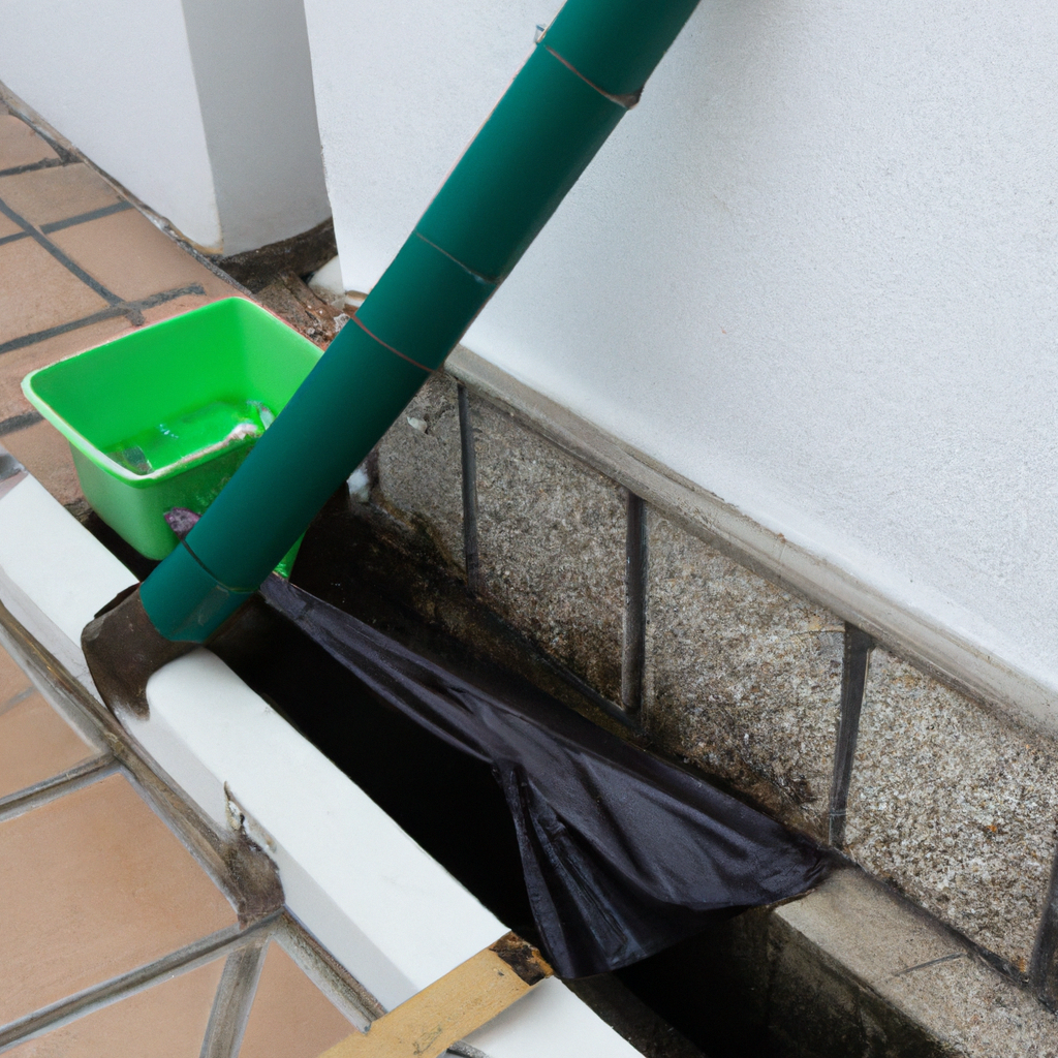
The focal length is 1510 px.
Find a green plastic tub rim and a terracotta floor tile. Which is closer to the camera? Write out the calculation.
Green plastic tub rim: pixel (151, 371), depth ≈ 178.2 cm
Terracotta floor tile: pixel (131, 256), depth ≈ 212.4 cm
Comparison: 178.2 < 212.4
Answer: green plastic tub rim
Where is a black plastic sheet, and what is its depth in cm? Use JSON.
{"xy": [583, 808], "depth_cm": 145.3}
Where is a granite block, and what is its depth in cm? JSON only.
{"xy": [742, 676], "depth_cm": 145.6}
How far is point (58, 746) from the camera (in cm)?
151.5
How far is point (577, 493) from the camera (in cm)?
152.8
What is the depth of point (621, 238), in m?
1.38
